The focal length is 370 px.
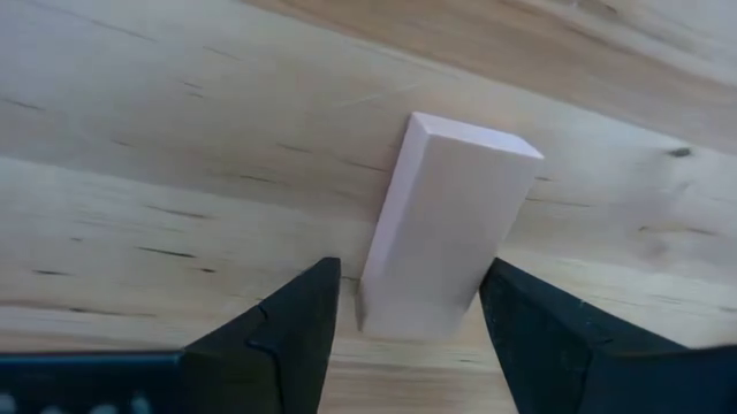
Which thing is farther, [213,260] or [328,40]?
[213,260]

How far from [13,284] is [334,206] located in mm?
80

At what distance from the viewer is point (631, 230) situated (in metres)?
0.115

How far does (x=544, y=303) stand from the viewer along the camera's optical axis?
75mm

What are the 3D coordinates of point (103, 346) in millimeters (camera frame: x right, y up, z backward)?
(-77, -39, -104)

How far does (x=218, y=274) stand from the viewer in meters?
0.098

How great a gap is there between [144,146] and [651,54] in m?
0.115

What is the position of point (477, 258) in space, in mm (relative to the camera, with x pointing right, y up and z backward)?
(26, -13, -93)

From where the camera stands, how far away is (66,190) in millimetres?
80

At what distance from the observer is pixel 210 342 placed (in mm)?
61

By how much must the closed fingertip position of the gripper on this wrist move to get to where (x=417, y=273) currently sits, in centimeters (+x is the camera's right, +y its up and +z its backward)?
(0.0, 0.2, 1.6)

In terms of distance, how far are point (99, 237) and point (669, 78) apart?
0.463ft

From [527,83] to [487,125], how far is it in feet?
0.041

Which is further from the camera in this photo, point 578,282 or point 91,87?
point 578,282

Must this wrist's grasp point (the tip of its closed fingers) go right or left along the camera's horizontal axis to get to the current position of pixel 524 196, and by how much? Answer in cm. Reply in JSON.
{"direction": "right", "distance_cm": 2.4}

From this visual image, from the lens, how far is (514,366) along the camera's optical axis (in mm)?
84

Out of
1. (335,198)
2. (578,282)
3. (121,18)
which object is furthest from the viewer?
(578,282)

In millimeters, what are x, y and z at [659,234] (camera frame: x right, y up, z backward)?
(90, -8, -117)

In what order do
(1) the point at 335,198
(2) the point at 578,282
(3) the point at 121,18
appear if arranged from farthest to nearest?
1. (2) the point at 578,282
2. (1) the point at 335,198
3. (3) the point at 121,18

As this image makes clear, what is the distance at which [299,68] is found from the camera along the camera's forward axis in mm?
75

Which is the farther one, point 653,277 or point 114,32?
point 653,277

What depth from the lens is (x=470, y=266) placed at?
95mm

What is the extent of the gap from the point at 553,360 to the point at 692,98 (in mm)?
77

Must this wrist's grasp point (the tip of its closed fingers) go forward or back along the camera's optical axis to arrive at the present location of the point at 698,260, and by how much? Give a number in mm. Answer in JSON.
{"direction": "forward", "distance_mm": 18}

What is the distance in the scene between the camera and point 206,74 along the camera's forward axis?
2.87 inches

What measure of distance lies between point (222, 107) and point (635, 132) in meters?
0.100

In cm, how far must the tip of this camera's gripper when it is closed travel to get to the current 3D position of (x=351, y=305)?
2.0
